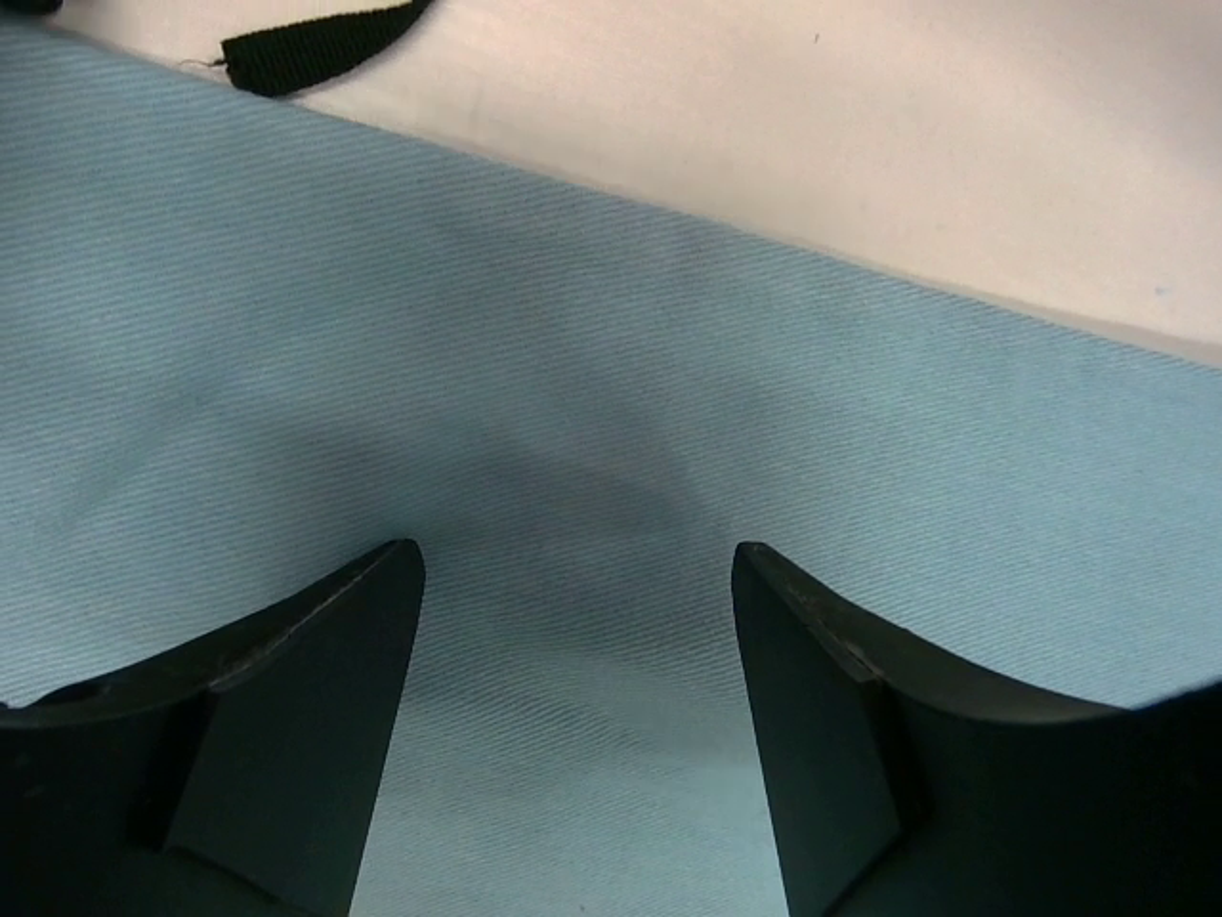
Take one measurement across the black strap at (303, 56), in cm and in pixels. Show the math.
Physical size ≈ 3.0 cm
Endpoints: (228, 72), (404, 36)
Apparent size = sqrt((404 - 228)^2 + (72 - 36)^2) = 180 px
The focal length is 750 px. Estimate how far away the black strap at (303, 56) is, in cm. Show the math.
Depth = focal length * physical size / apparent size = 750 * 3.0 / 180 = 12.5 cm
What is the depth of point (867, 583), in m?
0.177
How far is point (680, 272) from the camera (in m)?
0.149
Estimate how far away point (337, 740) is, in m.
0.106
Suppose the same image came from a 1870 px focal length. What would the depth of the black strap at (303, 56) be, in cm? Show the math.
Depth = focal length * physical size / apparent size = 1870 * 3.0 / 180 = 31.2 cm
